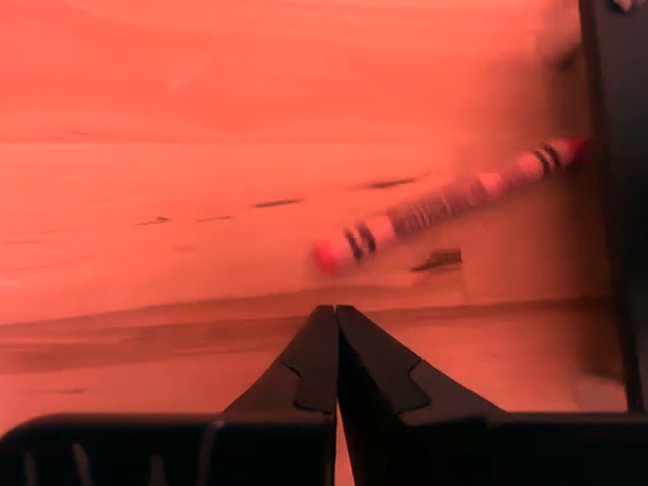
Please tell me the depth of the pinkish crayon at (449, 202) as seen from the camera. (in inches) 4.9 inches
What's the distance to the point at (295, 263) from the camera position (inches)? 4.5 inches
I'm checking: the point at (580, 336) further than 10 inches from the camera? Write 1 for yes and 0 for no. 0
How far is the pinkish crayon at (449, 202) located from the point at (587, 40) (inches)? 2.2 inches
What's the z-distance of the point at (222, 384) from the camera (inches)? 4.2 inches
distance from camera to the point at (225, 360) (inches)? 4.2 inches
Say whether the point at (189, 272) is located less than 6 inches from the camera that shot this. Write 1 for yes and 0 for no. 1
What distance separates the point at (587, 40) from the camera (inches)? 4.8 inches
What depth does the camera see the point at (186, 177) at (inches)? 4.4 inches
